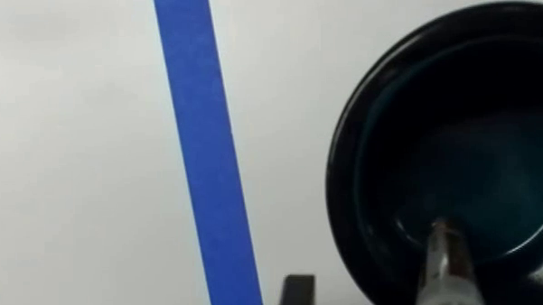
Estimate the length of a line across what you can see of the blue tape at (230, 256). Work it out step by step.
Actual size ≈ 2.3 cm
Edge pixels: (177, 124), (228, 115)
Size in the image = √((228 - 177)² + (124 - 115)²) = 52 px
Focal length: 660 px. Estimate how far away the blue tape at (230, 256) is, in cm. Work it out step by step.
Distance = focal length · actual size / size in the image = 660 · 2.3 / 52 = 29.2 cm
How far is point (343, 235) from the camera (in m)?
0.20
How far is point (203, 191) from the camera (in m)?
0.29
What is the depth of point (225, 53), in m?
0.28
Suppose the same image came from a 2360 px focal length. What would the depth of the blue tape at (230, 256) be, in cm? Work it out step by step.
Distance = focal length · actual size / size in the image = 2360 · 2.3 / 52 = 104.4 cm
